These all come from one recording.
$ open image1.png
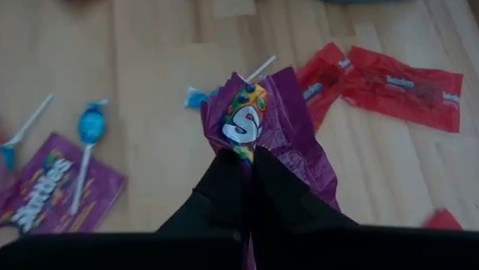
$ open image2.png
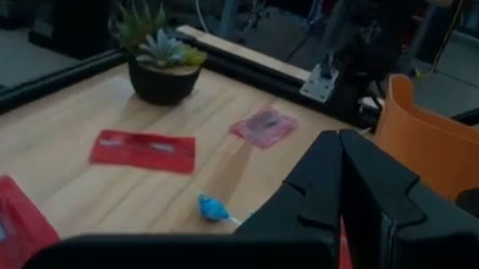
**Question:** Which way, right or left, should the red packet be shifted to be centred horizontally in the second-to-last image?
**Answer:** left

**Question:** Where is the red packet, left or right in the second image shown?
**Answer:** left

